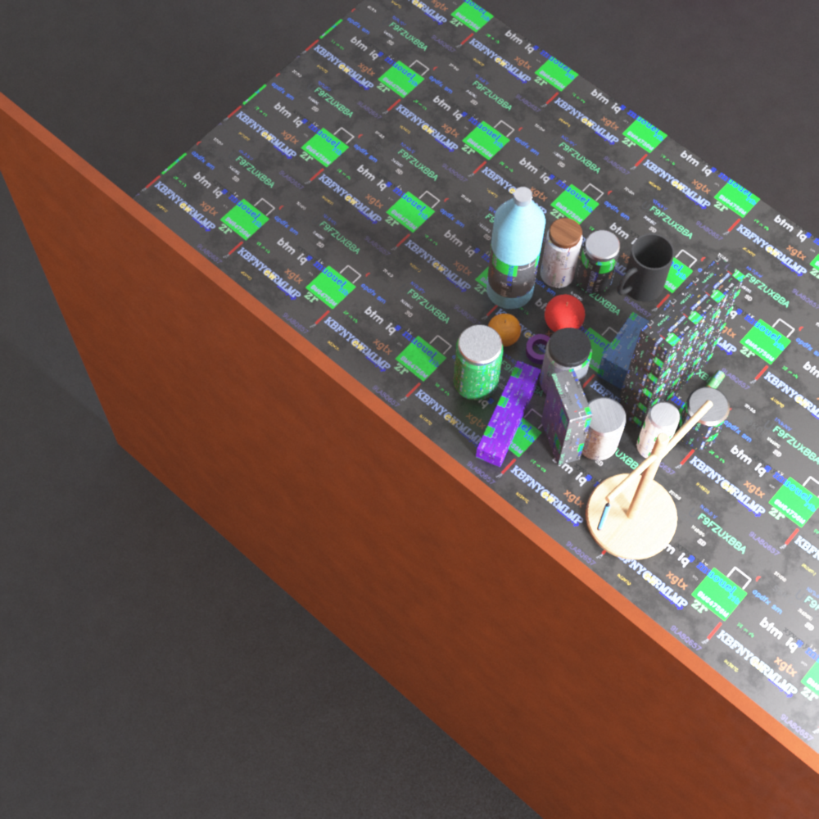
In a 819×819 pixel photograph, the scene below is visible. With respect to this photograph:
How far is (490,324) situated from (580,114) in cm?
54.2

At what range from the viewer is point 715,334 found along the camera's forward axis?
2.490m

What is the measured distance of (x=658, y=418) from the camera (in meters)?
2.416

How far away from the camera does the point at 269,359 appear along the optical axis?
2097 mm

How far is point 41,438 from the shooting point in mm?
3420

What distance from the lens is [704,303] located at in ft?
7.633

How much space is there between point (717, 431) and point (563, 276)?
0.409 metres

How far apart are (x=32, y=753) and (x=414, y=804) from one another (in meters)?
0.834

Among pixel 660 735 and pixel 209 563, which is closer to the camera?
pixel 660 735

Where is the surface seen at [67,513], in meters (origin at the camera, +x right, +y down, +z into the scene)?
(-0.798, 0.244, 3.338)

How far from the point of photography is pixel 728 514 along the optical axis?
8.154 feet

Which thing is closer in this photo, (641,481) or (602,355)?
(641,481)

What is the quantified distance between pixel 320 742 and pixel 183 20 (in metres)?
2.047

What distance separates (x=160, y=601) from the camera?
3.248 meters

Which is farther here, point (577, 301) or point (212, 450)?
point (212, 450)

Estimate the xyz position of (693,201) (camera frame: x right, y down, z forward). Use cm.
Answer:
(54.9, -40.3, 276.5)

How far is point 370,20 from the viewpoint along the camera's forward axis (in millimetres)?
2949
